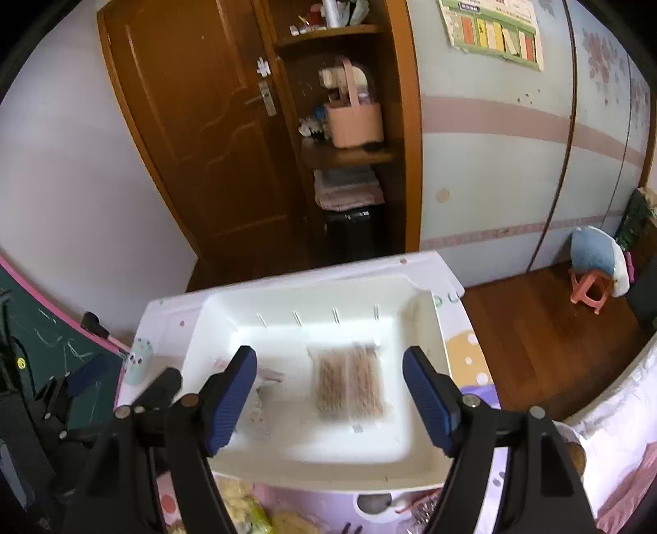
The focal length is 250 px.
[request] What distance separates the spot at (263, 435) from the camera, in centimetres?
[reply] 27.7
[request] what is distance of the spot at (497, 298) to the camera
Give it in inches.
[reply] 42.6
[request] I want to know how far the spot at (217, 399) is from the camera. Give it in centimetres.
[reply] 7.7
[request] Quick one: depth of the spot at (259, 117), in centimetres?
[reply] 102.8
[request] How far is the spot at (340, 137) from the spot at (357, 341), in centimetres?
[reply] 69.1
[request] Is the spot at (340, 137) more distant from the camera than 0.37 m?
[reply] Yes.
